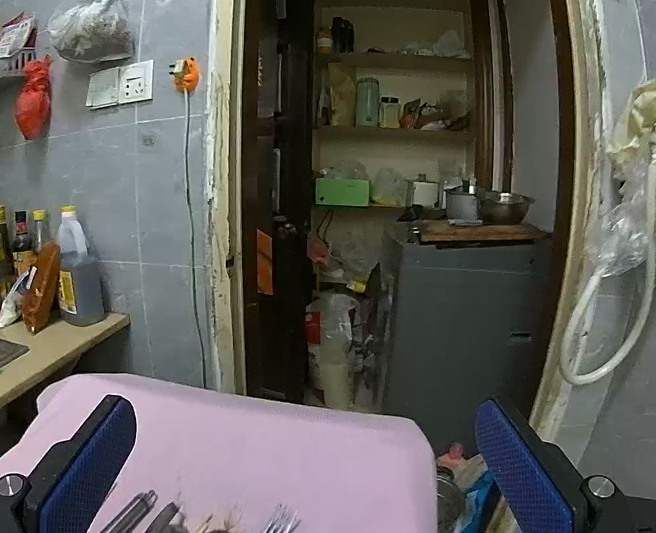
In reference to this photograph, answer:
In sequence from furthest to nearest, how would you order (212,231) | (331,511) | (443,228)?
(443,228)
(212,231)
(331,511)

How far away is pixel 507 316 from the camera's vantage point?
1.09m

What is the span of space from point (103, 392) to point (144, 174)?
46.0cm

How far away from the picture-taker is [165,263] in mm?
778

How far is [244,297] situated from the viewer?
841 mm

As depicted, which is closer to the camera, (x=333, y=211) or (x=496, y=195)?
(x=496, y=195)

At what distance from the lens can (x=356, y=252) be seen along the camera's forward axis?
6.877ft

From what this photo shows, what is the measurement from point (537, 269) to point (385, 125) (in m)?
1.14

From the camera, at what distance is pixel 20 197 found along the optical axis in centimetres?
79.7

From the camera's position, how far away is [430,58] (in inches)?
68.74

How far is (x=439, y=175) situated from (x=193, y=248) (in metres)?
1.53

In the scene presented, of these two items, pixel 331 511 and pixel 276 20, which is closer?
pixel 331 511

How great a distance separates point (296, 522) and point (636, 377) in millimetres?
664

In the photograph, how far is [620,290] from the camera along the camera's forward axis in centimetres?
62.3

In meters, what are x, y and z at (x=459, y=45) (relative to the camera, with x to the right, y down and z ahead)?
(0.668, -1.103, 1.712)

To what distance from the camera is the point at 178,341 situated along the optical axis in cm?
81.5

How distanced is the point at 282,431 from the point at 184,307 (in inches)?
17.02

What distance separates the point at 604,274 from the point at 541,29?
3.447 feet

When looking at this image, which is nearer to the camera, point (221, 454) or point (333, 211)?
point (221, 454)

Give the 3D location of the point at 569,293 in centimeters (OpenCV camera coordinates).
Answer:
(48.4, 4.8, 69.5)

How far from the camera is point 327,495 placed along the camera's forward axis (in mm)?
366

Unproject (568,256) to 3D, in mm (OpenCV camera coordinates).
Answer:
(482, -26, 700)

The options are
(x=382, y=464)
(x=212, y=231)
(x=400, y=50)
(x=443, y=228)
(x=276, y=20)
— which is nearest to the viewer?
(x=382, y=464)
